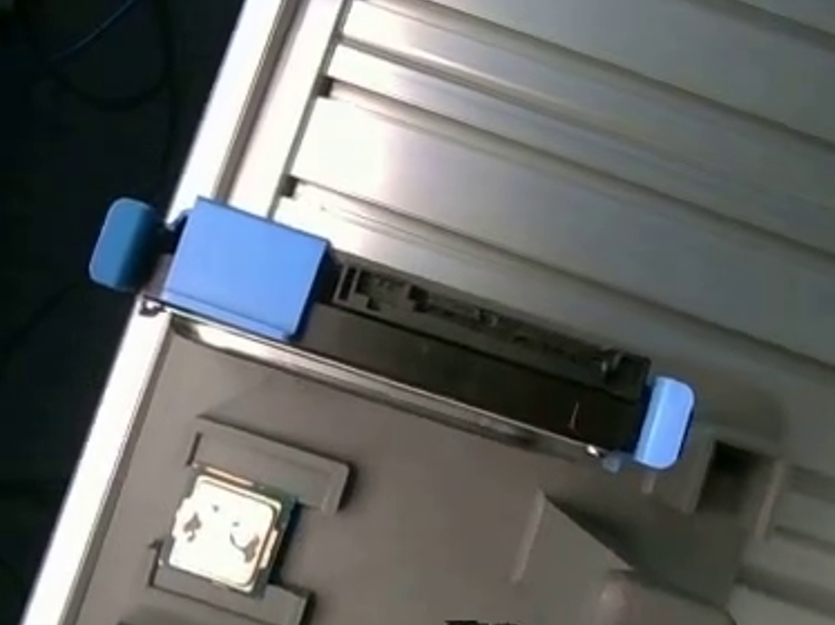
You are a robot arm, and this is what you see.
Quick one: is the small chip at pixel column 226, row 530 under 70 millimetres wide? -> Yep
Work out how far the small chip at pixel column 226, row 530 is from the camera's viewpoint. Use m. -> 0.300
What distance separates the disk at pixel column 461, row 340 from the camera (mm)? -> 169
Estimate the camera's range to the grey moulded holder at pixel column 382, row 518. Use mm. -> 313
